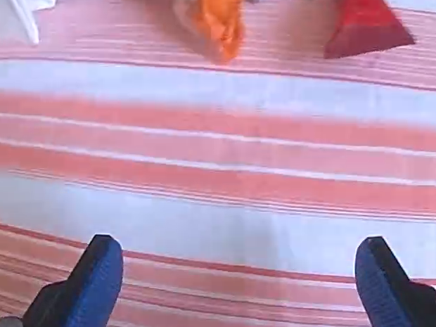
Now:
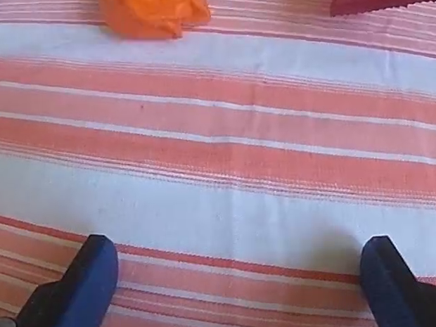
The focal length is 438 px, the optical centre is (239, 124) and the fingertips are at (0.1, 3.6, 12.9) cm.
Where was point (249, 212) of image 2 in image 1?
[250, 225]
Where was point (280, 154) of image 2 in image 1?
[278, 178]
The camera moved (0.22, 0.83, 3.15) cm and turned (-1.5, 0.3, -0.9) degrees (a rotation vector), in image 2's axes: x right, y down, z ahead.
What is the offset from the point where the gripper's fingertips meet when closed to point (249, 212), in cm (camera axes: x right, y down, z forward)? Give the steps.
Match in image 1: (250, 225)
Lens distortion: small
Without the rotation = (250, 225) rotated by (1.5, -0.3, 0.9) degrees = (246, 213)
Disparity in x = 246 - 249 = -3 px, too small to triangulate
Depth by eye ≈ 14.0 cm
Right of the camera = (x - centre x) × depth / focal length = (249 - 239) × 14.0 / 438 = 0.3 cm
Down from the camera = (y - centre y) × depth / focal length = (212 - 124) × 14.0 / 438 = 2.8 cm
Offset = (right, down, depth) - fingertips = (0.3, 2.8, 14.0) - (0.1, 3.6, 12.9) = (0.2, -0.8, 1.1) cm
Between the fingers? maybe
